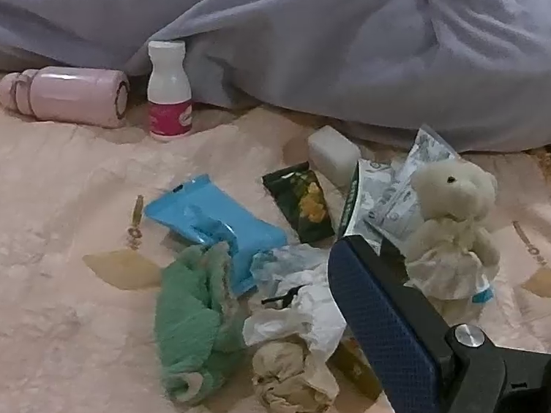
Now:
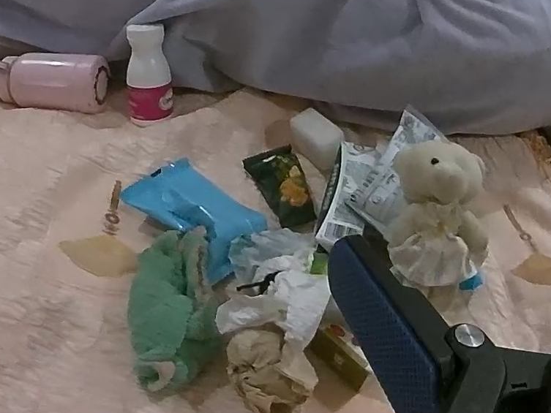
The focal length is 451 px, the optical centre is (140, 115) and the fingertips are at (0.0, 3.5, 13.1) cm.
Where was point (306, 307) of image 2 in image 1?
[329, 320]
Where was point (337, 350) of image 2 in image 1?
[356, 361]
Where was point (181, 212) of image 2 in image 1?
[203, 227]
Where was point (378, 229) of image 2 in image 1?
[395, 245]
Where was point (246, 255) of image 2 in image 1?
[268, 269]
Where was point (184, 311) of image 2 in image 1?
[210, 324]
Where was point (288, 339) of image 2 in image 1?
[312, 350]
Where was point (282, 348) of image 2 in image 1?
[306, 359]
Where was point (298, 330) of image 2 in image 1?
[321, 341]
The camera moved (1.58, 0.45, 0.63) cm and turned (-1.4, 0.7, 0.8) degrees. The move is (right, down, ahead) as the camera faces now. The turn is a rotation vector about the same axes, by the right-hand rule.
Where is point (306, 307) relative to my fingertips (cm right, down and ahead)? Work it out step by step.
Same point in image 1: (329, 320)
Lens distortion: too large to triangulate
Estimated depth ≈ 22.2 cm
Right of the camera ≈ 9.3 cm
Down from the camera ≈ 10.7 cm
Offset = (right, down, depth) - fingertips = (9.3, 10.7, 22.2) - (0.0, 3.5, 13.1) = (9.3, 7.2, 9.1) cm
Between the fingers? no
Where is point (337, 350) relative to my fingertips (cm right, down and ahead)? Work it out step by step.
Same point in image 1: (356, 361)
Lens distortion: too large to triangulate
Estimated depth ≈ 23.4 cm
Right of the camera ≈ 12.3 cm
Down from the camera ≈ 14.7 cm
Offset = (right, down, depth) - fingertips = (12.3, 14.7, 23.4) - (0.0, 3.5, 13.1) = (12.3, 11.2, 10.3) cm
Between the fingers? no
